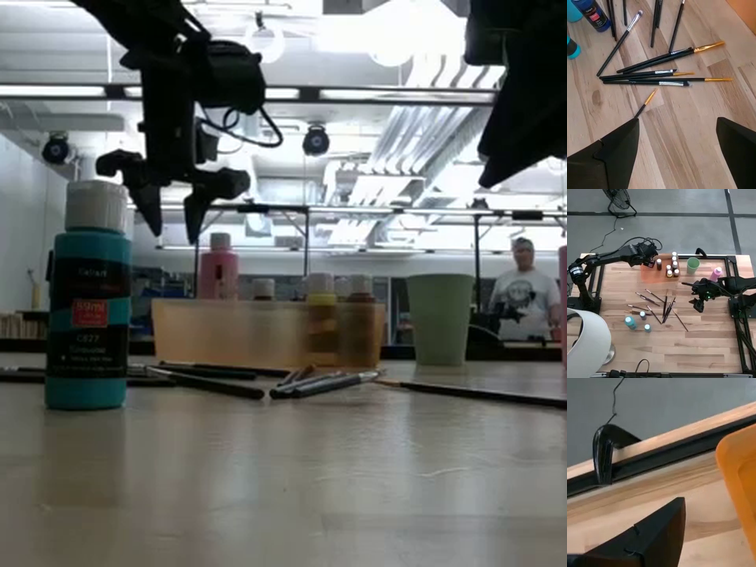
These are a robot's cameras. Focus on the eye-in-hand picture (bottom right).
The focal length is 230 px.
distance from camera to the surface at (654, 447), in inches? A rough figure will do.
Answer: 12 in
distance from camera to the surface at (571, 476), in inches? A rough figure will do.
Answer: 13 in
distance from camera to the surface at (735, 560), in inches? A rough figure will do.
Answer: 9 in
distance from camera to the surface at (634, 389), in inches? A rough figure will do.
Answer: 57 in
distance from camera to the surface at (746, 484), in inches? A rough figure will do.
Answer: 9 in
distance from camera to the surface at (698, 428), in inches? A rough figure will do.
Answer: 11 in
